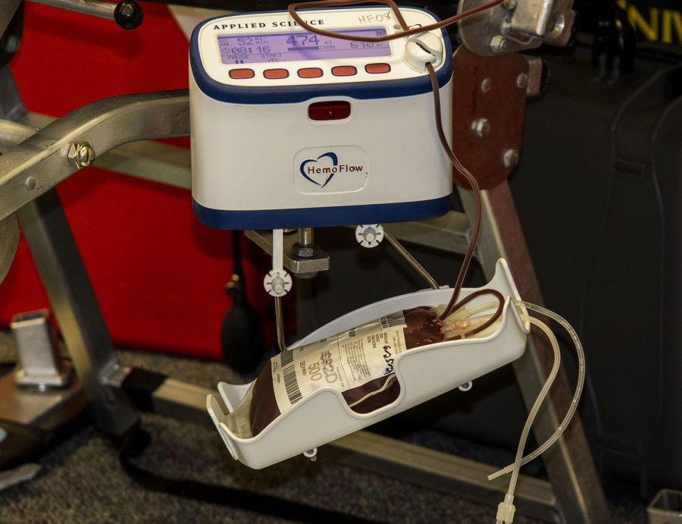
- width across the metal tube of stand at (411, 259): 6 millimeters.
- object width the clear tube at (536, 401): 5 millimeters.
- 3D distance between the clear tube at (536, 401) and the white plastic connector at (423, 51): 282 millimeters.
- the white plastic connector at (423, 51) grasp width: 30 millimeters.
